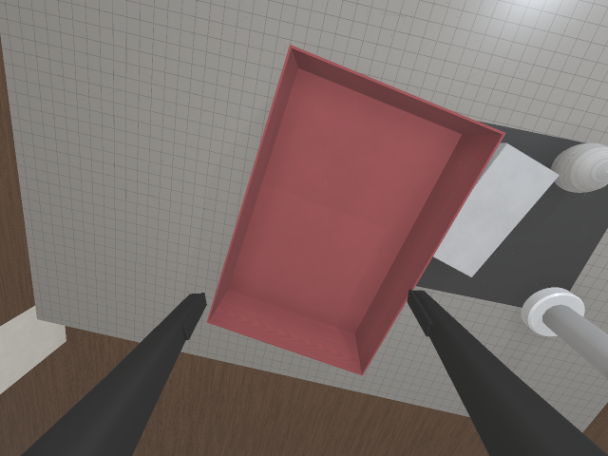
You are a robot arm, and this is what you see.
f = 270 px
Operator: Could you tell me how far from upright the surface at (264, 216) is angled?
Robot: 90 deg.
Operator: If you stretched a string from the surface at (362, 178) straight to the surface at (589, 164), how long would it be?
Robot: 28.5cm.
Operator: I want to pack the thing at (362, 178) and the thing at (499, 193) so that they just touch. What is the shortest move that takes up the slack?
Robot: 1.3cm.
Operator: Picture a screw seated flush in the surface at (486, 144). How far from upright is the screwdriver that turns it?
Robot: 90 deg.
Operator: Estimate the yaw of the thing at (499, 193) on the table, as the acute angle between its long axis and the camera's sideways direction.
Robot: 62 deg.
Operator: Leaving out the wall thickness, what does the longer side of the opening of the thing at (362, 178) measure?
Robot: 38.7cm.
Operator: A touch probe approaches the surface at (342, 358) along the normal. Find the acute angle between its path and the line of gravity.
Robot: 90 deg.
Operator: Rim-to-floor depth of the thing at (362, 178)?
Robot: 9.5cm.
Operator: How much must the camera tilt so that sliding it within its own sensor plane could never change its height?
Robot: 19 deg.
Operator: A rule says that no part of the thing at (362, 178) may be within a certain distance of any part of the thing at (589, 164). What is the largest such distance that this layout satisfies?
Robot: 12.6cm.
